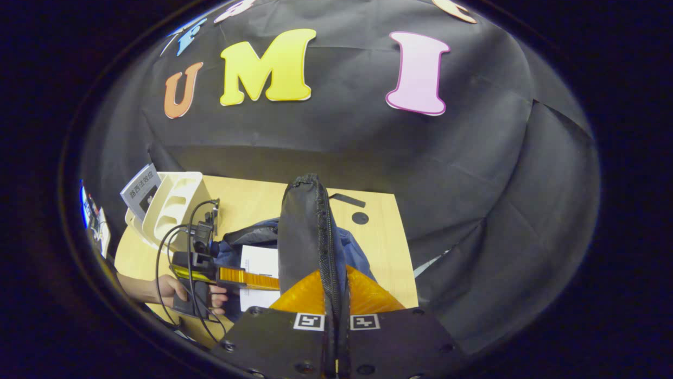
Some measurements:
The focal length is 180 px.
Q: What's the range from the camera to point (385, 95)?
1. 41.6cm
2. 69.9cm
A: 1
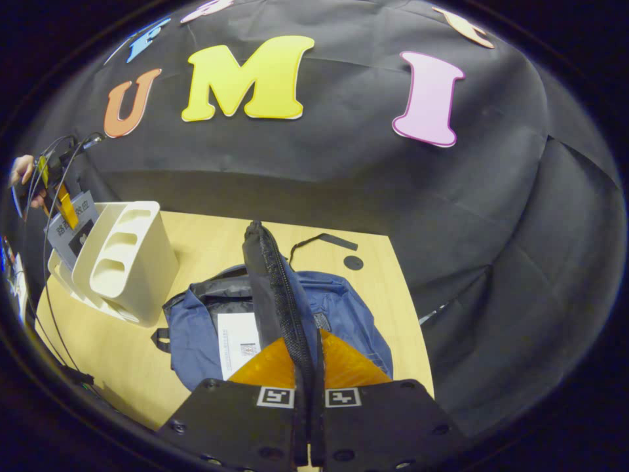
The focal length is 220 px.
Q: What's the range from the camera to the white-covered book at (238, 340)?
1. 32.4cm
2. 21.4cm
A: 1
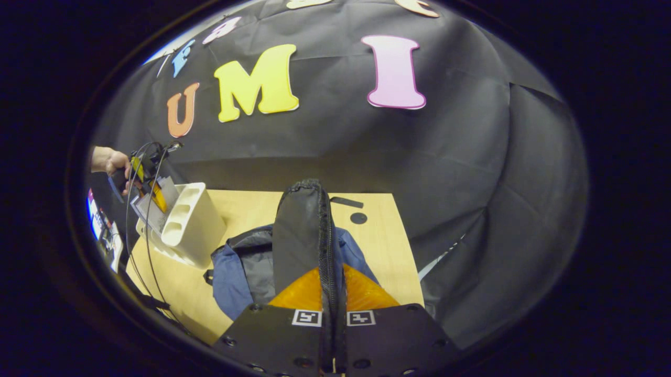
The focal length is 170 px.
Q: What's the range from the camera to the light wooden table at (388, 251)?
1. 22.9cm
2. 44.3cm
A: 2
